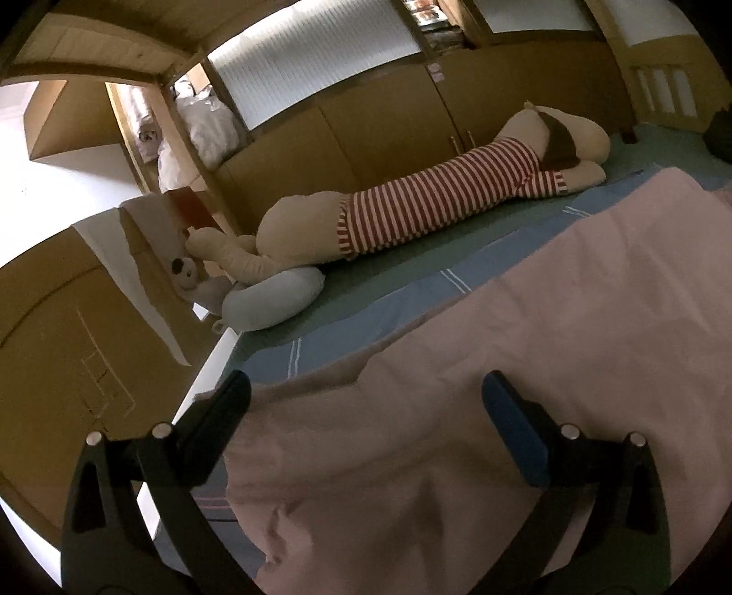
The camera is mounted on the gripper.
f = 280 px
Say whether point (231,319) is located less than 40 inches from the camera that shot this. Write 1 for yes and 0 for no. Answer: 1
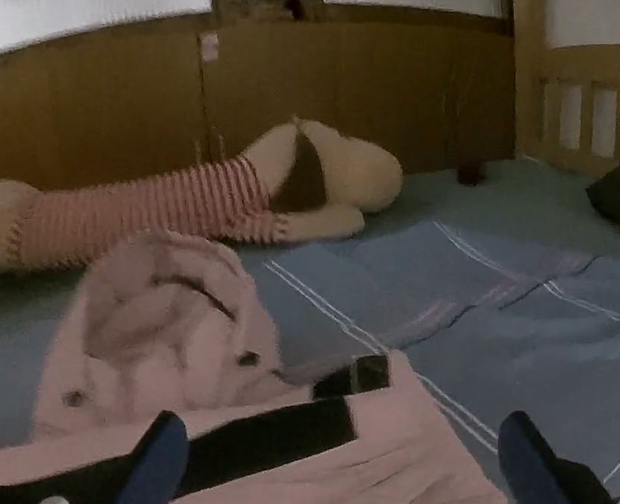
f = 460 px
Say whether point (132,395) is located less than 20 inches from the camera that shot this. Write 1 for yes and 0 for no. Answer: 1
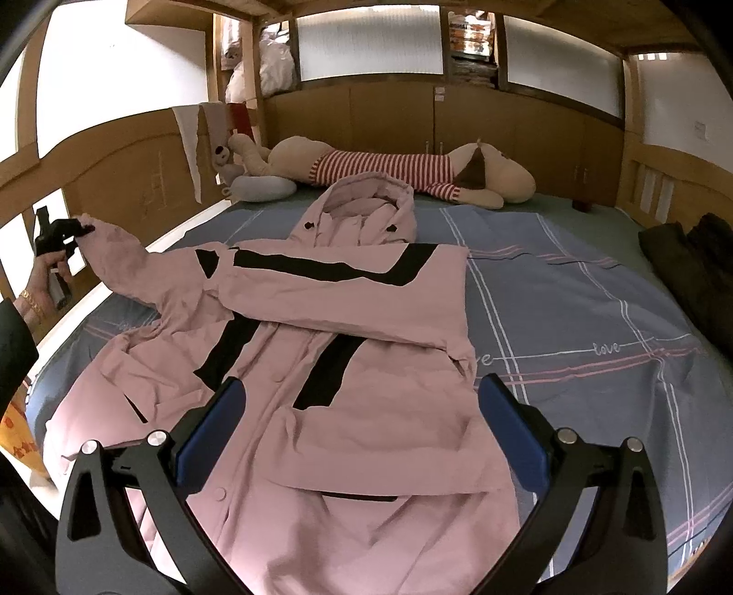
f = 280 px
Say whether point (433,409) is located less than 4 inches from the camera that shot this. Write 1 for yes and 0 for no. Answer: 0
